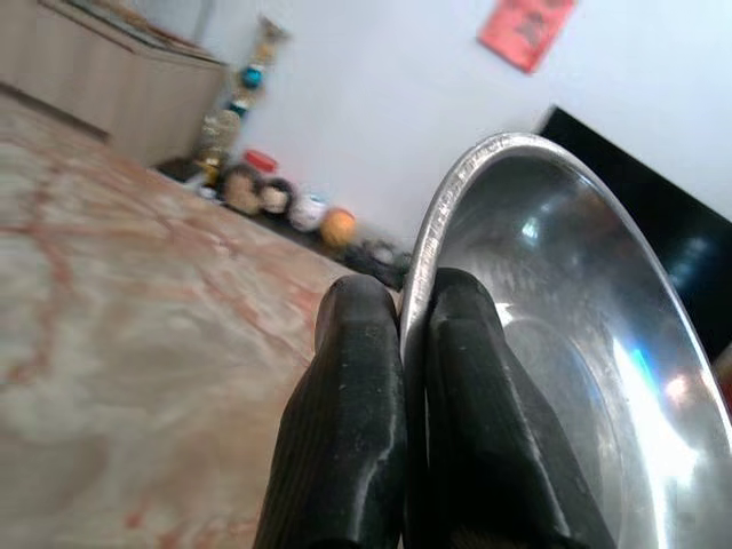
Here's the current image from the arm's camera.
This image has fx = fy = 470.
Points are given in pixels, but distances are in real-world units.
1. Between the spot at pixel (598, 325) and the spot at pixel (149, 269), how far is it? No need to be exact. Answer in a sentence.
A string stretched from the spot at pixel (149, 269) to the spot at pixel (598, 325) would measure 18 inches.
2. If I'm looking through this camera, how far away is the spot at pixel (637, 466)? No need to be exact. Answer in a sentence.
The distance from the camera to the spot at pixel (637, 466) is 8 inches.
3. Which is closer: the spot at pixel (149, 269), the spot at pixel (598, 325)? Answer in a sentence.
Looking at the spot at pixel (149, 269) and the spot at pixel (598, 325), what sits nearer the lens is the spot at pixel (598, 325).
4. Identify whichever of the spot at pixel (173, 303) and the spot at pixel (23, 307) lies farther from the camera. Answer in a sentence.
When the spot at pixel (173, 303) and the spot at pixel (23, 307) are compared by camera distance, the farther is the spot at pixel (173, 303).
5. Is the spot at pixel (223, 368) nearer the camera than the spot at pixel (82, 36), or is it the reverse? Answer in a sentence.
Between the spot at pixel (223, 368) and the spot at pixel (82, 36), the one more in the foreground is the spot at pixel (223, 368).
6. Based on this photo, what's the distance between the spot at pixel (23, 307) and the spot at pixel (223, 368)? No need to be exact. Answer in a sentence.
Measured point to point, the spot at pixel (23, 307) and the spot at pixel (223, 368) are 6 inches apart.
